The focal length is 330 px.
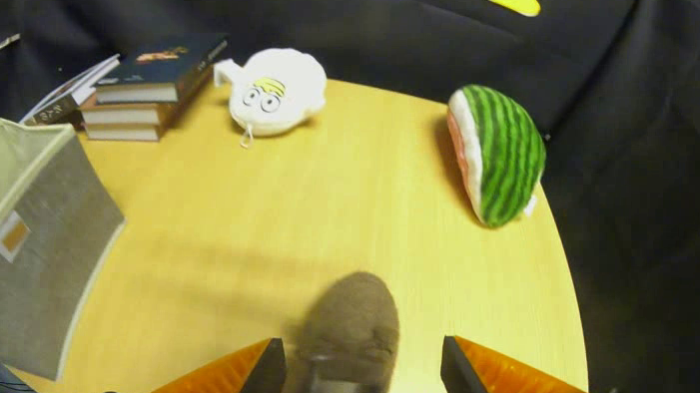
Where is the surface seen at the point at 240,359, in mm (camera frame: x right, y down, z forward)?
(-46, 75, 112)

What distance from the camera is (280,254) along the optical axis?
371 millimetres

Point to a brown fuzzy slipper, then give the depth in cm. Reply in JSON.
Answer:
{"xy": [345, 375], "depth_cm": 21.1}

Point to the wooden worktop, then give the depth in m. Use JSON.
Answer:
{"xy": [281, 220], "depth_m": 0.407}

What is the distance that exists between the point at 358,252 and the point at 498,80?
2.363 ft

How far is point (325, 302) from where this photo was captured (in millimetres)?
286

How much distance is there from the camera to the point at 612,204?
2.165ft

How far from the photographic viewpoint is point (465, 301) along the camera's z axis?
0.35m

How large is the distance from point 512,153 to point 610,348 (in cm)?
65.8

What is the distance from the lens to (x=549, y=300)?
363 millimetres

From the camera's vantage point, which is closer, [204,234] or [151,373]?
[151,373]

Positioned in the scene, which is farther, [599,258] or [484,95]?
[599,258]

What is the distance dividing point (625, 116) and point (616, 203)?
10.83 inches

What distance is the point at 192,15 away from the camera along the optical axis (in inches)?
25.21

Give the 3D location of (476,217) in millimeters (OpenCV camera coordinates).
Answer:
(189, 35, 463)

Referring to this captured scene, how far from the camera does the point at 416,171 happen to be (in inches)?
20.62

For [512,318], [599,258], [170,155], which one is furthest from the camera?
[599,258]

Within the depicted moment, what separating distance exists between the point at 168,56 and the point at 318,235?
457mm

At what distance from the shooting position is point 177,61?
18.07 inches
